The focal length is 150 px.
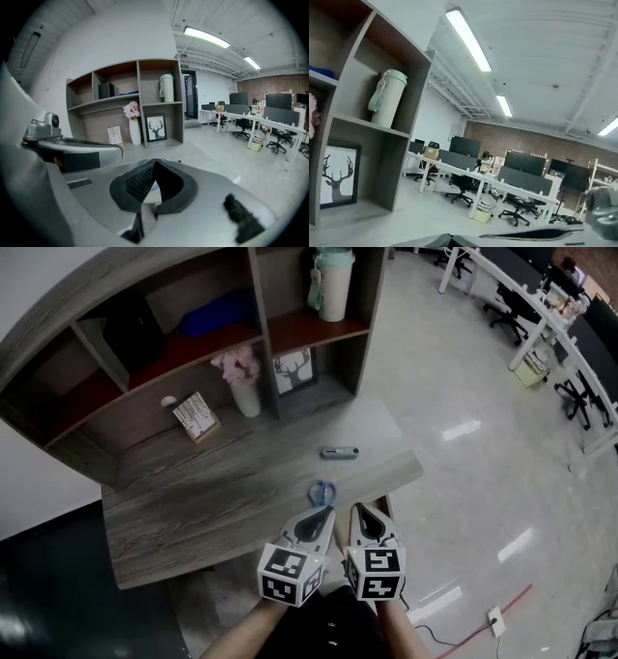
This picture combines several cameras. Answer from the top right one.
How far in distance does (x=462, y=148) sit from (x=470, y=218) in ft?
4.196

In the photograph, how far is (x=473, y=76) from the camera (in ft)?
11.592

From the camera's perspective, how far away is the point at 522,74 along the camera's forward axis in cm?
296.9

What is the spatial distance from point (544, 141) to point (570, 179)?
1.408 metres

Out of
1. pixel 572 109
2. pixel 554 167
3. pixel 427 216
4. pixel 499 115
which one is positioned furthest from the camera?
pixel 499 115

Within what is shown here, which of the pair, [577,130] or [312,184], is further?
[577,130]

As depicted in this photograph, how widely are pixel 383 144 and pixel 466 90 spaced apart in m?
3.706

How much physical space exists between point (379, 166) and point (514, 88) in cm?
354.9

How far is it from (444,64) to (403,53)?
113.88 inches

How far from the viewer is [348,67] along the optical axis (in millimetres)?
267

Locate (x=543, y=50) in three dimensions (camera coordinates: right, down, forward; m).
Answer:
(1.242, -1.192, 2.198)

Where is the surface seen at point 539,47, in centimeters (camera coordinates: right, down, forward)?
(116.7, -121.8, 217.7)

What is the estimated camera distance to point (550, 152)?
427.7 cm

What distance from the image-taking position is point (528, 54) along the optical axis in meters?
2.395

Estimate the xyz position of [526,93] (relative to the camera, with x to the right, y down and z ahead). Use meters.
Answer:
(1.513, -0.772, 3.530)

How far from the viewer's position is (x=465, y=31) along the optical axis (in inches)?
69.94

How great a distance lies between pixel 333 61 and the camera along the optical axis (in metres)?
0.315

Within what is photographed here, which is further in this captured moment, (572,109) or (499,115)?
(499,115)

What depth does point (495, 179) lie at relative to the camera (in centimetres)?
219.1

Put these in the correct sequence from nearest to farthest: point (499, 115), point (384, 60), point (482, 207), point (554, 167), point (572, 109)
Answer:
point (384, 60), point (482, 207), point (572, 109), point (554, 167), point (499, 115)

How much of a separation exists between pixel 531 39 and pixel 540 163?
6.037 ft

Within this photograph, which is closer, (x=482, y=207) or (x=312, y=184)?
(x=312, y=184)

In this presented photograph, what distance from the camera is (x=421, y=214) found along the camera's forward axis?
1721mm
